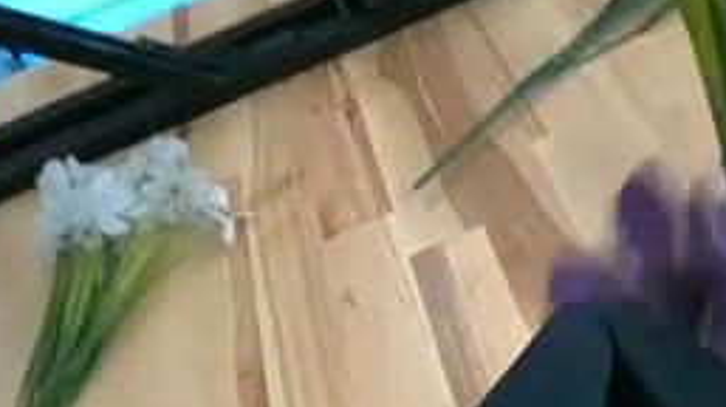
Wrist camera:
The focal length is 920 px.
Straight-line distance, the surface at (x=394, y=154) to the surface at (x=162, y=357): 18.0 centimetres.
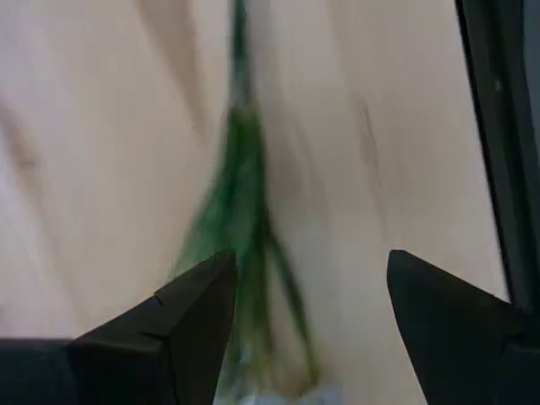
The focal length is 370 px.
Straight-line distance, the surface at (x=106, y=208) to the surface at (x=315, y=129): 11.7 centimetres.
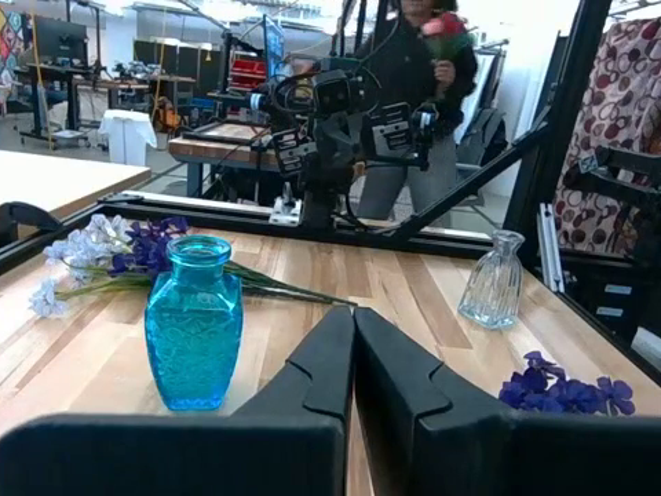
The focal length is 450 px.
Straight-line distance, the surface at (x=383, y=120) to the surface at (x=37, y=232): 50.3 centimetres.
